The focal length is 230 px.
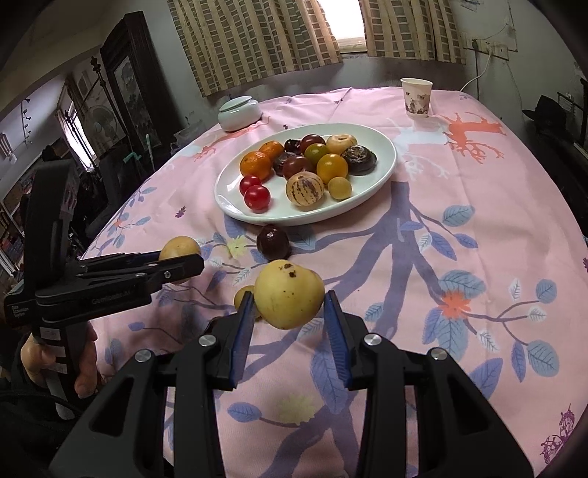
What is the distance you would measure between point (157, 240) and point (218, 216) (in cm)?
11.8

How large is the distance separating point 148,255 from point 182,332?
8.3 cm

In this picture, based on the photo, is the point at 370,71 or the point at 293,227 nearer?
the point at 293,227

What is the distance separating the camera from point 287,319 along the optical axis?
0.348 ft

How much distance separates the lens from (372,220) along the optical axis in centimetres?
22.3

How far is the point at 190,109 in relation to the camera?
140.5 centimetres

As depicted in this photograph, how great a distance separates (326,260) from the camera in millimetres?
207

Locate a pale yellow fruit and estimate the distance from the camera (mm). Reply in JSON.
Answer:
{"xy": [289, 292], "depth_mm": 105}

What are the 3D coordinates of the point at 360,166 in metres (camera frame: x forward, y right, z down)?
(0.264, 0.086, -0.094)

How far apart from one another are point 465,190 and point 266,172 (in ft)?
0.88

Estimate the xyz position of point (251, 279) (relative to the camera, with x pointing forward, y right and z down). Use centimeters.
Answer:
(21.7, -3.9, 3.8)

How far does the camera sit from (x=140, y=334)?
19.3 centimetres

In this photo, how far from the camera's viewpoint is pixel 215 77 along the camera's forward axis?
3.438 ft

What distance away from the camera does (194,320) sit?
7.75 inches

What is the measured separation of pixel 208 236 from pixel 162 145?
1.67m

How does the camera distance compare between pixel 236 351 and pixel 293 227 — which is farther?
pixel 293 227

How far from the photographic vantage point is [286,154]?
31.9cm

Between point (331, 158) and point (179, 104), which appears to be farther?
point (179, 104)
